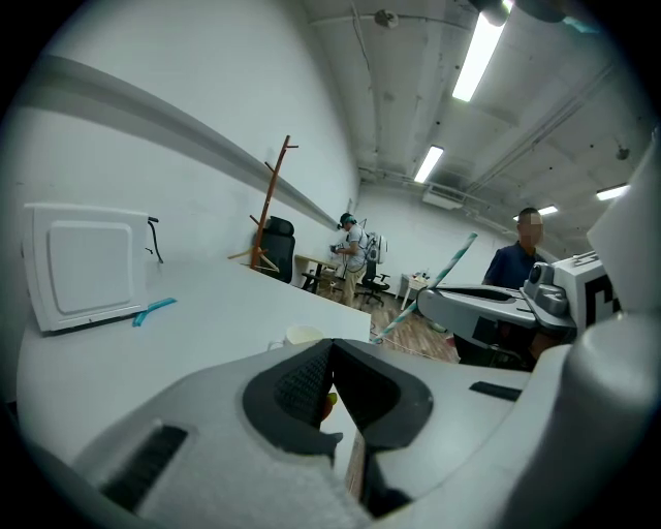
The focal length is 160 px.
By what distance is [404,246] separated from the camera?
4016 millimetres

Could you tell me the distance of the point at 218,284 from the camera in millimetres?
571

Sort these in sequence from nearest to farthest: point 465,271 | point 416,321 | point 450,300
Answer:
point 450,300 → point 416,321 → point 465,271

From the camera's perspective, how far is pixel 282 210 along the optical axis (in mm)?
1624

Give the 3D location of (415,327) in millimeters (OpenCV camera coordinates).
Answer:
(1506, 1121, 2438)

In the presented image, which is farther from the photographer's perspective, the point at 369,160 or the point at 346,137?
the point at 369,160

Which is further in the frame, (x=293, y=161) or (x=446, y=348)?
(x=446, y=348)

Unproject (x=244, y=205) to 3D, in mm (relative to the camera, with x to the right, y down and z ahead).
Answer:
(-685, -467, 1113)

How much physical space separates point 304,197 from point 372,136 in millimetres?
1941

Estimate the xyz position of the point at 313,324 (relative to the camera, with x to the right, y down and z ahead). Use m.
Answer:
(-0.057, 0.211, 0.511)

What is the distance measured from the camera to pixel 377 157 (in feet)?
9.23

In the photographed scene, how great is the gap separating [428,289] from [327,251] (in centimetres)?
345.9

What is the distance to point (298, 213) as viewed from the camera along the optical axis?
196.6 cm

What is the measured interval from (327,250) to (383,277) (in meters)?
1.42

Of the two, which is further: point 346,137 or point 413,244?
point 413,244

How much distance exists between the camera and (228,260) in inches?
36.68

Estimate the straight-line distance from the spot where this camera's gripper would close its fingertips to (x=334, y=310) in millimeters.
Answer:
587

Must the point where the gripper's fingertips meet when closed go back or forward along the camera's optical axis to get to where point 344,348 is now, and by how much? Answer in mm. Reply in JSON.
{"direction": "back", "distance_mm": 22}

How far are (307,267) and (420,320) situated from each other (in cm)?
249.0

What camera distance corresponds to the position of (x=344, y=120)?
194.0 centimetres

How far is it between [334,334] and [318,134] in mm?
1993

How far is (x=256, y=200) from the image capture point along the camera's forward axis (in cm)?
122.5

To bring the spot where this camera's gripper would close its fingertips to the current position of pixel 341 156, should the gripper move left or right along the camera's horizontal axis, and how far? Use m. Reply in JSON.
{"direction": "right", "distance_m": 0.180}

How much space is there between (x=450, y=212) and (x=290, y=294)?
480.0 cm

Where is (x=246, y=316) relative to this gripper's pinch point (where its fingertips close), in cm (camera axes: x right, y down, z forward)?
(-26.9, 11.3, 32.9)

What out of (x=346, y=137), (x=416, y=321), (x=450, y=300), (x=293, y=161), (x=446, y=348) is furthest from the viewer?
(x=416, y=321)

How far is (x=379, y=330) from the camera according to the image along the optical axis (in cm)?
209.7
